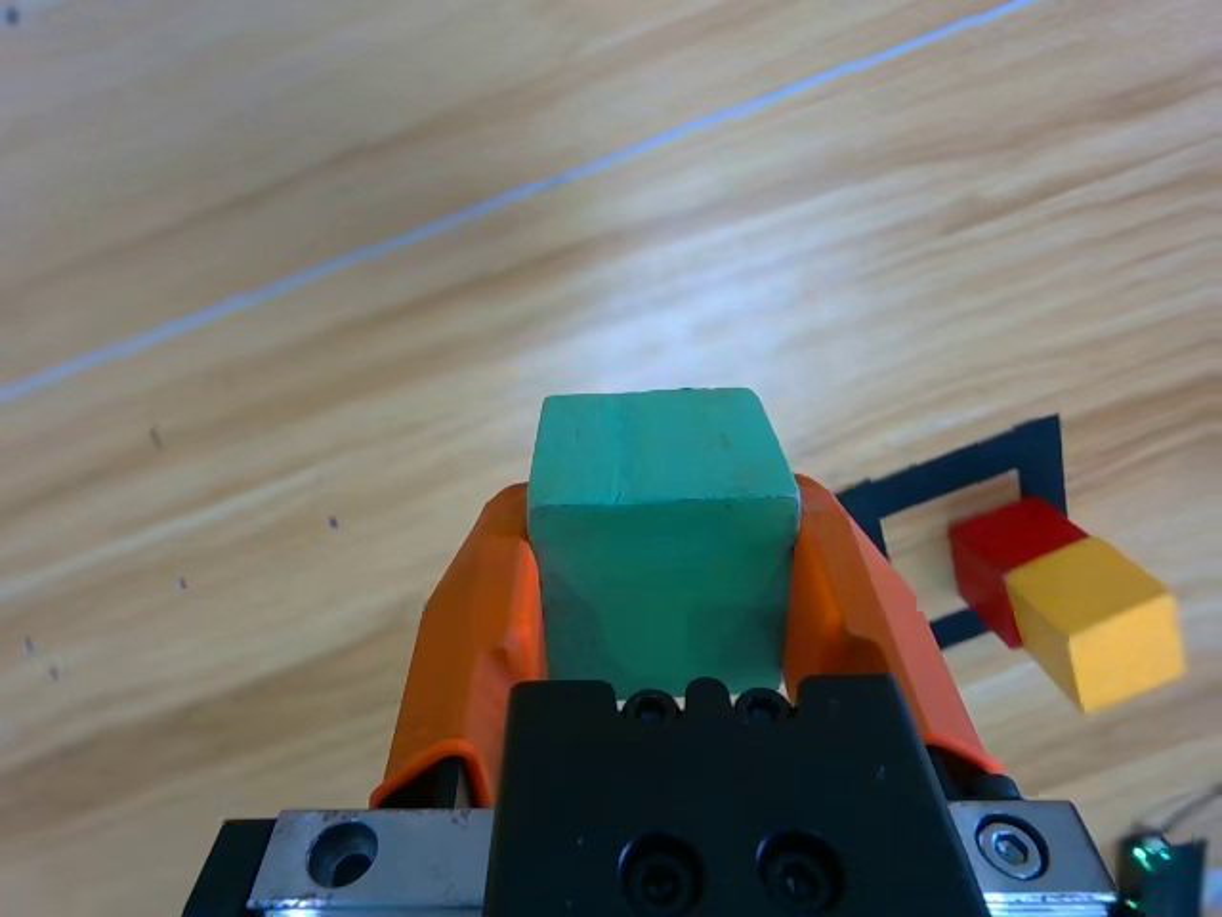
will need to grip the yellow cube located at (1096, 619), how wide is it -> I'd say 5.2 cm.
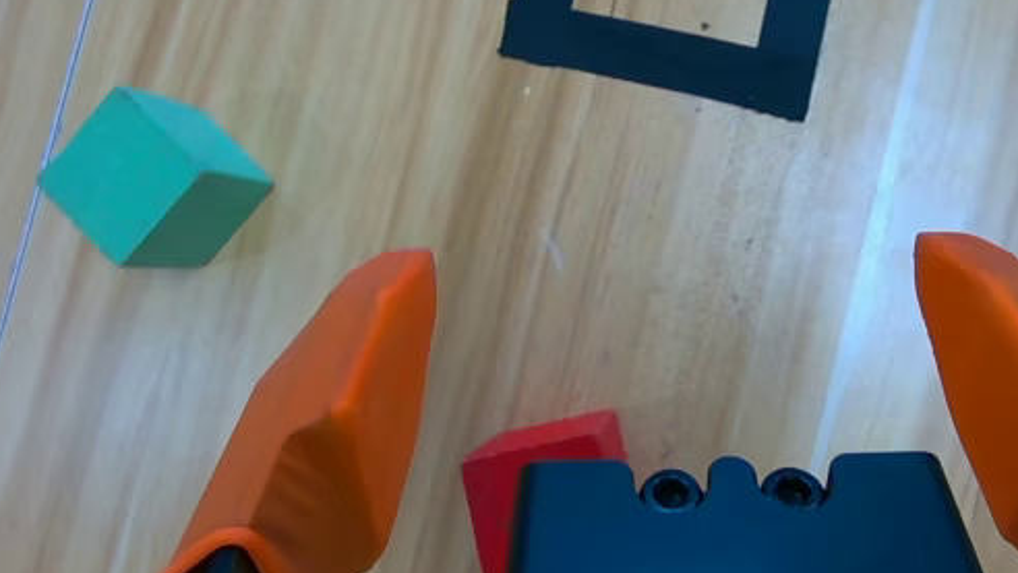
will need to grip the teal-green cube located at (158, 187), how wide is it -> I'd say 5.6 cm.
